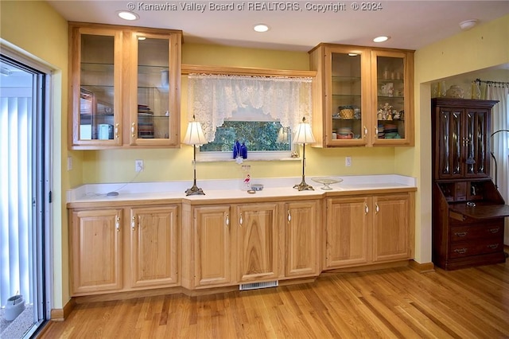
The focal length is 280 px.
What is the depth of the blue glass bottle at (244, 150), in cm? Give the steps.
Opposite edges: (244, 142), (243, 159)
True size ~ 18.5 cm
Size in pixels = sqrt((244 - 243)**2 + (159 - 142)**2) = 17 px
Distance = focal length * true size / size in pixels = 280 * 18.5 / 17 = 304.7 cm
